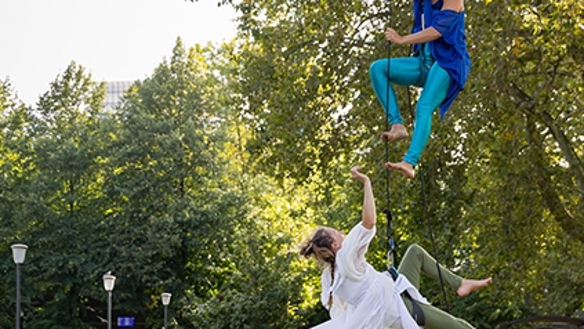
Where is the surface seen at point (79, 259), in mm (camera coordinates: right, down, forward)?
(-9572, 4261, 41368)

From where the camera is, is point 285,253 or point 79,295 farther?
point 79,295

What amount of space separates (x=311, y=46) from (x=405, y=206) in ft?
12.5

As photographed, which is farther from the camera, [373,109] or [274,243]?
[274,243]

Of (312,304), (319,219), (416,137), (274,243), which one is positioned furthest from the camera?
(319,219)

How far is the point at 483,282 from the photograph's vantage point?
6.51 meters

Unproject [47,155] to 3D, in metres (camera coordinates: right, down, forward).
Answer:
(-11.40, -0.42, 42.83)

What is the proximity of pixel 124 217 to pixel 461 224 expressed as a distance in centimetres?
2379

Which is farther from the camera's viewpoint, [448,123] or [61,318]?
[61,318]

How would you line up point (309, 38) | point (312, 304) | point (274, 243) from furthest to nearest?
point (274, 243), point (312, 304), point (309, 38)

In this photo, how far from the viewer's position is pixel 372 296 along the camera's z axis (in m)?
6.17

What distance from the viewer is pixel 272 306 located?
24.2m

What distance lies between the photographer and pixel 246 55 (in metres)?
19.9

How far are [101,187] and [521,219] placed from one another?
28423 millimetres

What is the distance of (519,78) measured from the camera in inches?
675

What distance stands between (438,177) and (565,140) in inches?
105

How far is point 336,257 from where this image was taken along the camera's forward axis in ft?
20.1

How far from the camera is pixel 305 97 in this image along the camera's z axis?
1806cm

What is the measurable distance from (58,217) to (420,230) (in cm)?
2693

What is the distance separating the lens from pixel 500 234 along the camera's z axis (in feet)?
61.4

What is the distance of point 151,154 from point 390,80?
118 ft

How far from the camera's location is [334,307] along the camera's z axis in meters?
6.58

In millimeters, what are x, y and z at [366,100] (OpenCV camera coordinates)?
(1418, -1223, 17786)
